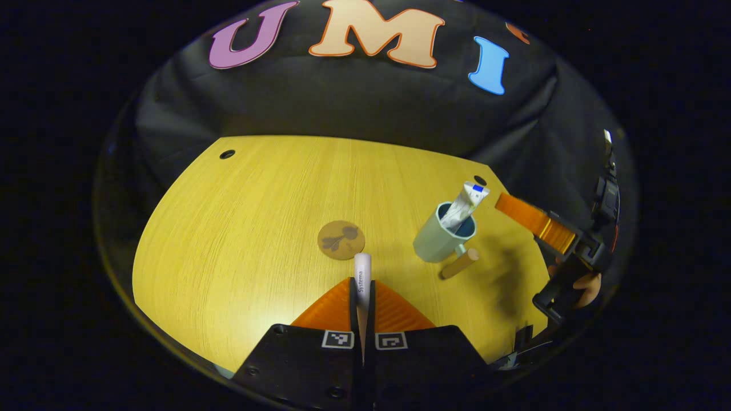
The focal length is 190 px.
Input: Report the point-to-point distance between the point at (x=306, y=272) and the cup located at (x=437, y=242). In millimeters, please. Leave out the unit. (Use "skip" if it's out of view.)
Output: 217
